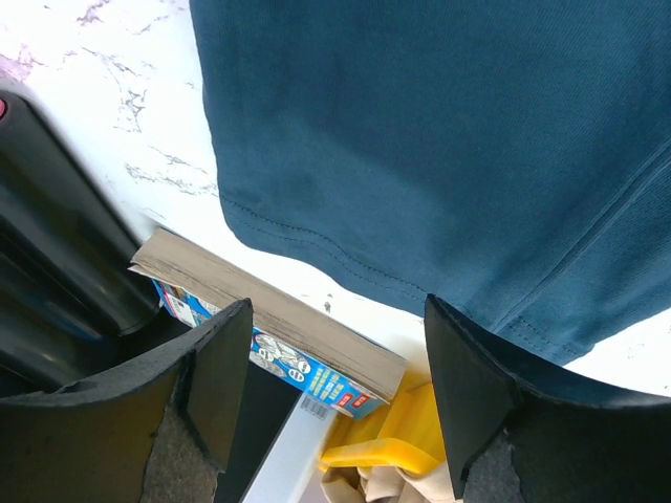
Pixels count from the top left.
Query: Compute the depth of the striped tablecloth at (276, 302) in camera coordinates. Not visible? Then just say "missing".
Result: missing
Query: How far is the surface at (625, 196) from where the picture was taken?
Result: 10.7 cm.
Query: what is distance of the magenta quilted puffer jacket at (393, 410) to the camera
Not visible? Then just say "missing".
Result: missing
Query: Find the shirt. Give the pixel, then the depth in centimetres. Not visible? Then just say "missing".
Result: (440, 136), 12.4 cm
Query: What depth does the camera see the surface at (166, 420) at?
Result: Its depth is about 7.6 cm.
Query: Find the bin and give the pixel. Not visible? Then just say "missing".
Result: (386, 457)
